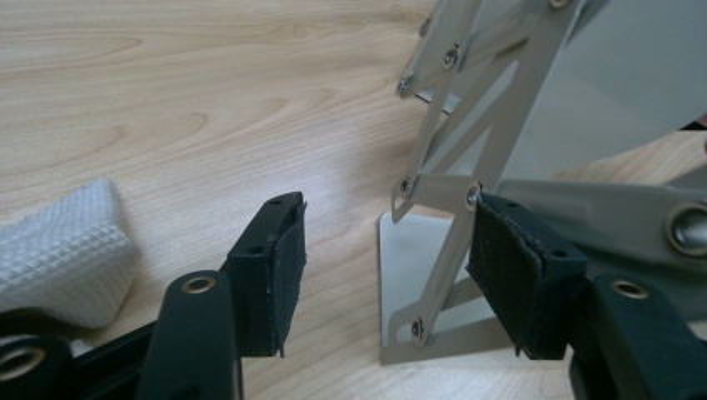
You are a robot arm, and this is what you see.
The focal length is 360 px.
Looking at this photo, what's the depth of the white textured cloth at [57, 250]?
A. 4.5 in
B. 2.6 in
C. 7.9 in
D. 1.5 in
A
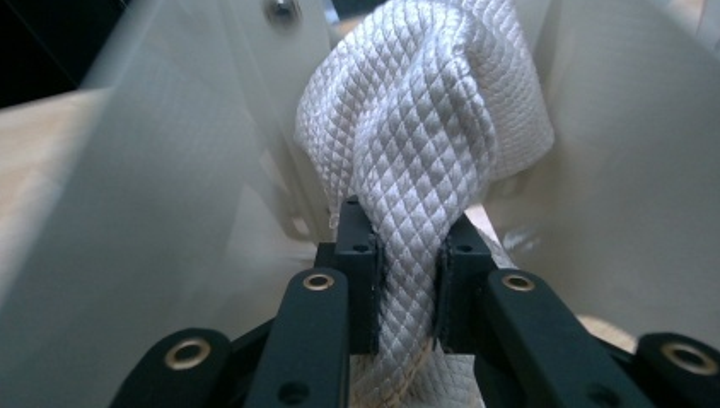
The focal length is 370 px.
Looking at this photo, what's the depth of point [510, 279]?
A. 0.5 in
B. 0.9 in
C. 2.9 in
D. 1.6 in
C
